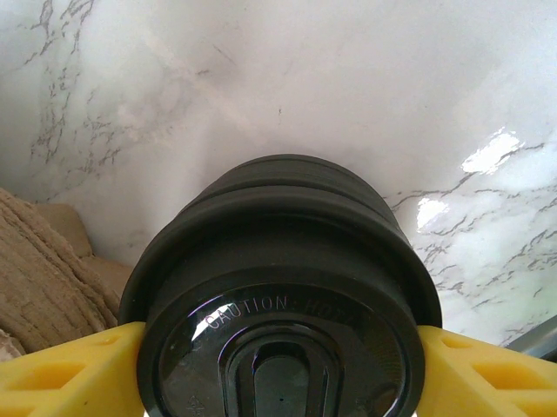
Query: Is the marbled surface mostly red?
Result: No, it is mostly white with grey veins.
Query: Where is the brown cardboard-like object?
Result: It is on the marbled surface, to the left of the black lidded cup.
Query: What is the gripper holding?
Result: A black lidded cup
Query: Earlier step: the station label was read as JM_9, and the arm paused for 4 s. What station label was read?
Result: JM_9
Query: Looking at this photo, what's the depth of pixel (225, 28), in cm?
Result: Estimated at 12.8 cm.
